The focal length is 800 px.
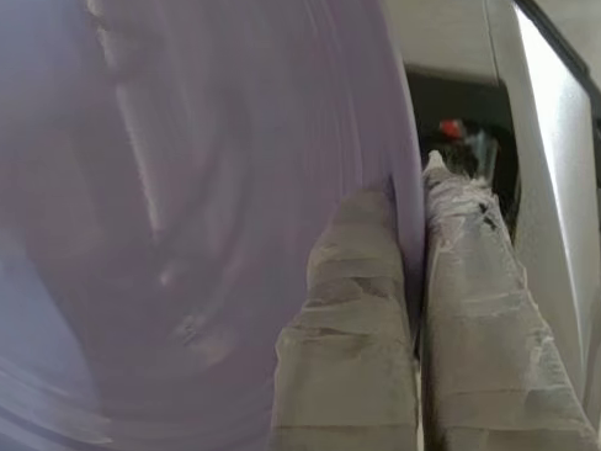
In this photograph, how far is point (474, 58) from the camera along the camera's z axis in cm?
84.1

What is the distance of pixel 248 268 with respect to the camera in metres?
0.19

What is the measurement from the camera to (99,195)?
20.9cm

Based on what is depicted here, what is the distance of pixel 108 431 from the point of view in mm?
213

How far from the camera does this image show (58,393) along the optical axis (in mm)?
219

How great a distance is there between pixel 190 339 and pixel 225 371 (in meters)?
0.01

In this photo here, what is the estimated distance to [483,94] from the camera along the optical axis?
0.85 meters

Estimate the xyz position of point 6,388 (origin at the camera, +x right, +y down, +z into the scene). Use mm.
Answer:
(-80, 45, 221)

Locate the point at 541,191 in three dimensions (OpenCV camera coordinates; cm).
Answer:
(26.1, -3.6, 84.1)

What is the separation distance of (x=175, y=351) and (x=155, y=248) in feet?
0.09

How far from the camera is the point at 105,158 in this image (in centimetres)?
20.5

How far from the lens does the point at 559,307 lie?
2.817 feet

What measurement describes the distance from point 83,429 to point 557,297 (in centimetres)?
72.9

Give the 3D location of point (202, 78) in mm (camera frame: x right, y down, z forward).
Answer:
(-21, -33, 179)

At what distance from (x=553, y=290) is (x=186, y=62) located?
2.463ft

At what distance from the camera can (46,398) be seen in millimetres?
219

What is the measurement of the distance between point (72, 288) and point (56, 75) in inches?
2.26
